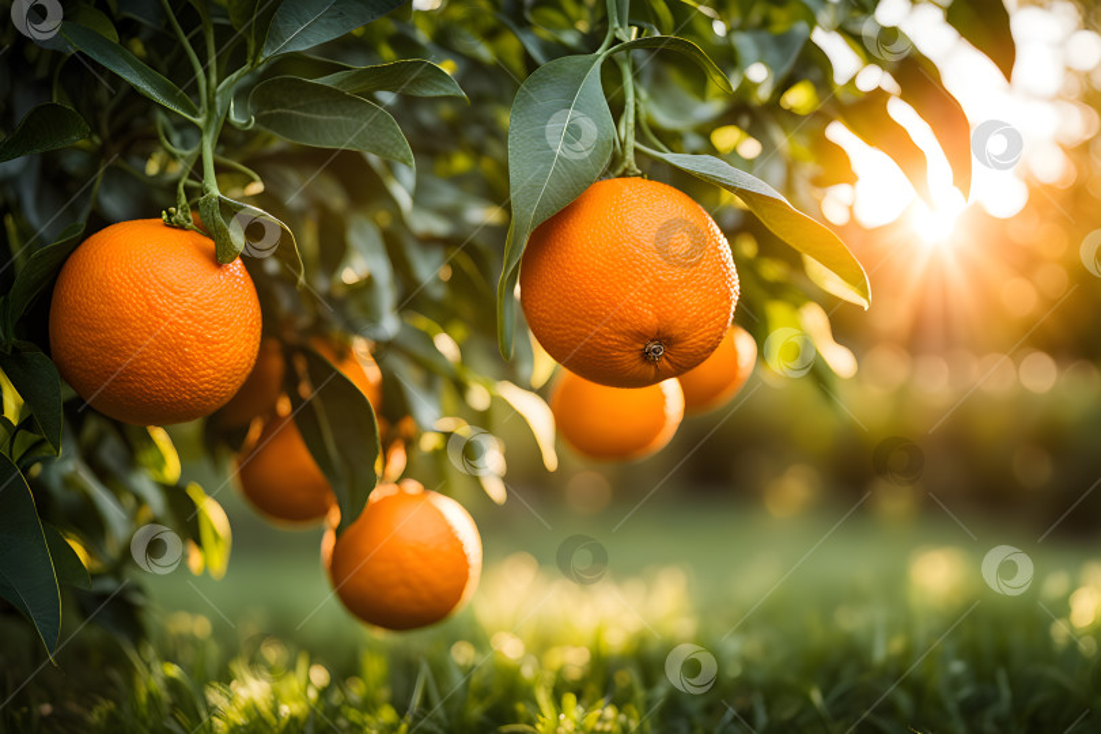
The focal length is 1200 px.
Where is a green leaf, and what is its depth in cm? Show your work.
Location: (549, 158)
Edge pixels: (503, 354), (582, 57)
Size in the image = √((582 - 503)² + (354 - 57)²) = 307 px
Actual size ≈ 10.6 cm
Depth = focal length × actual size / size in the image = 1200 × 10.6 / 307 = 41.4 cm
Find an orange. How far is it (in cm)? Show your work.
Location: (628, 284)
Edge pixels: (522, 290), (737, 276)
Size in the image = √((737 - 522)² + (290 - 276)²) = 215 px
Actual size ≈ 7.7 cm
Depth = focal length × actual size / size in the image = 1200 × 7.7 / 215 = 43.0 cm
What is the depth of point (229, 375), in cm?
43.9
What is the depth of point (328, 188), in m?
0.569
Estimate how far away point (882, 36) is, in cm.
51.9
